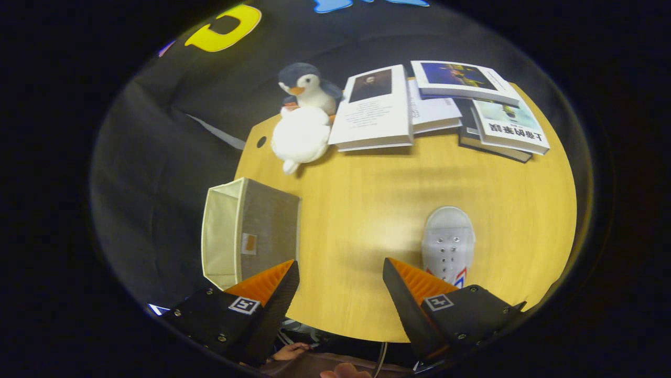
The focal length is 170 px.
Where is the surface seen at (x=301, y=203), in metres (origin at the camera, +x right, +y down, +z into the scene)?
(-0.099, 0.023, 0.424)

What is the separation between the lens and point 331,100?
37.5 centimetres

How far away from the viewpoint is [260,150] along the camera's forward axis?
61.3 cm

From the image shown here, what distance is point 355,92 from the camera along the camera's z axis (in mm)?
353

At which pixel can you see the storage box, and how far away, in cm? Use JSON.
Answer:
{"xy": [249, 233], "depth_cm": 27.3}

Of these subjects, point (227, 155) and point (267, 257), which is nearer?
point (267, 257)

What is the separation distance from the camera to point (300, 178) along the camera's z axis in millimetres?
449

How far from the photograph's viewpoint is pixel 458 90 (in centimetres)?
20.1

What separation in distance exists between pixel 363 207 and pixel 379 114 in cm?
21.4

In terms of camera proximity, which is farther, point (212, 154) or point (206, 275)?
point (212, 154)

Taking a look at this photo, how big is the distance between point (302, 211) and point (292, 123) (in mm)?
244

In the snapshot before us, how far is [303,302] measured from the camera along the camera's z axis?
0.35 meters

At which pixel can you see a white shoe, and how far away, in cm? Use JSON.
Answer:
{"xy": [448, 244], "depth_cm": 20.7}

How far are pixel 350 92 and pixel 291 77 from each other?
156mm

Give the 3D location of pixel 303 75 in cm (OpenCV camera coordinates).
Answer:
(-8.0, -30.0, 28.2)

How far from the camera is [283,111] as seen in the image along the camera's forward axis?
396 mm

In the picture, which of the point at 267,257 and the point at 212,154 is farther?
the point at 212,154

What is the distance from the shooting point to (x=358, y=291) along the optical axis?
0.30m

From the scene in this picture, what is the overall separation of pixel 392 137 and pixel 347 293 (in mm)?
360

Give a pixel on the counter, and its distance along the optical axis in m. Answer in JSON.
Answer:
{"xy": [367, 210], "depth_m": 0.339}
